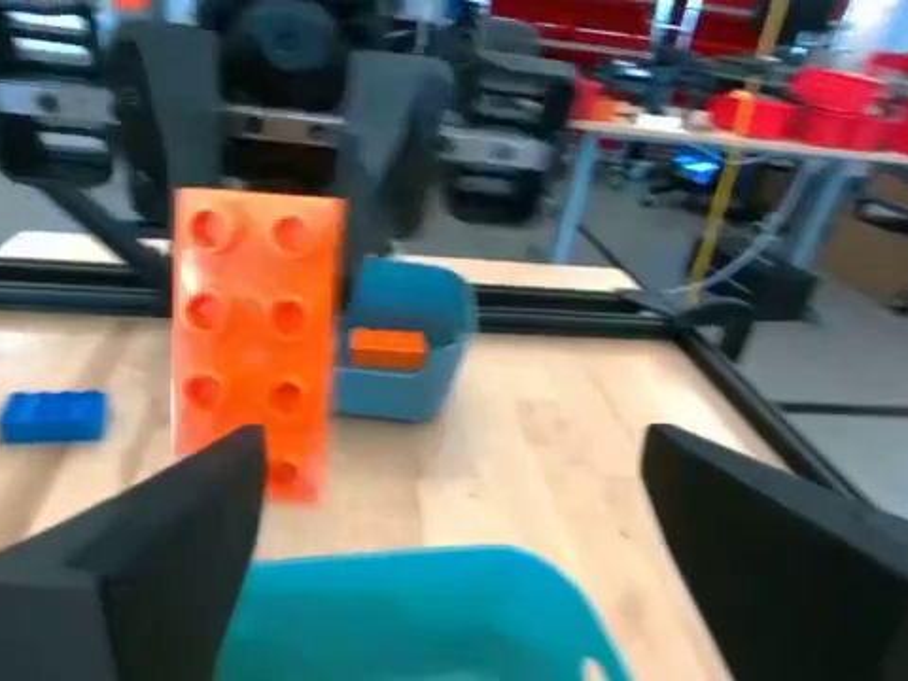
### what's the forward distance to the blue block @ <46, 417> from the fingertips along the tool axis
In centimeters, please. Roughly is fine. Write numbers in words.
twenty-seven centimetres

### Estimate how far the blue block @ <46, 417> sits to the left or right of the gripper tips. In centimeters, please. Roughly is fine. Write numbers in words.
left: twenty-five centimetres

### Is the orange block @ <256, 239> positioned to the left or right of the gripper in this frame?
left

### Suppose you drive the end effector forward by 5 centimetres. Would you still come up short of the orange block @ <256, 239>? Reply YES or NO.
NO

### In the gripper frame, what's the up/down move from the current aim to the orange block @ <256, 239>, in centimeters? Roughly is fine. Write numbers in words.
up: three centimetres

